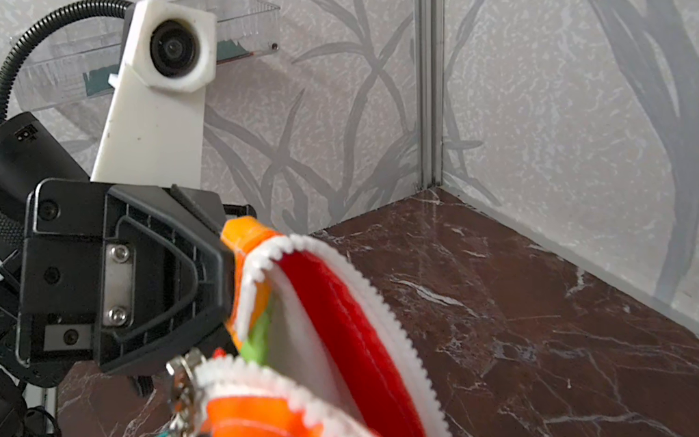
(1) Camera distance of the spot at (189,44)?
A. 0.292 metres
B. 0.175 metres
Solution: B.
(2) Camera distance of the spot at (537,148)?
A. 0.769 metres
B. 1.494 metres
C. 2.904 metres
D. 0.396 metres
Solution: A.
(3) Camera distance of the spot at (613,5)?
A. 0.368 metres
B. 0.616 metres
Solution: B.
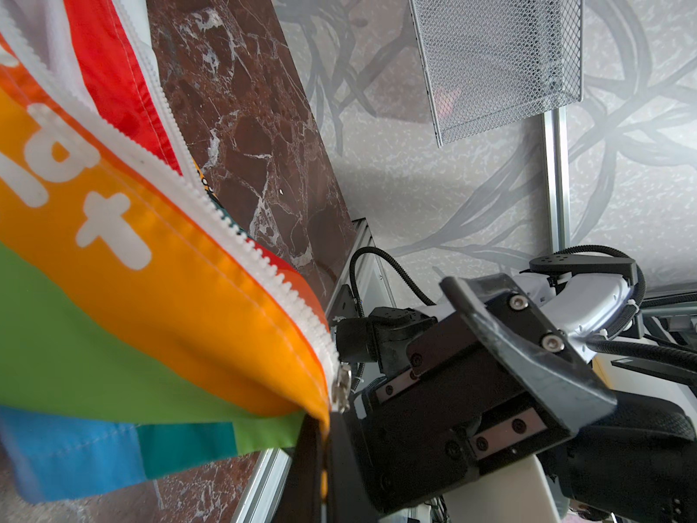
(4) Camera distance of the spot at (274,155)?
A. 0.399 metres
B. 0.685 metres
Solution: A.
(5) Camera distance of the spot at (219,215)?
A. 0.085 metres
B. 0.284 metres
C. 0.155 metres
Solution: A.
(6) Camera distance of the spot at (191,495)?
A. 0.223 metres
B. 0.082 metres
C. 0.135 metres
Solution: A.
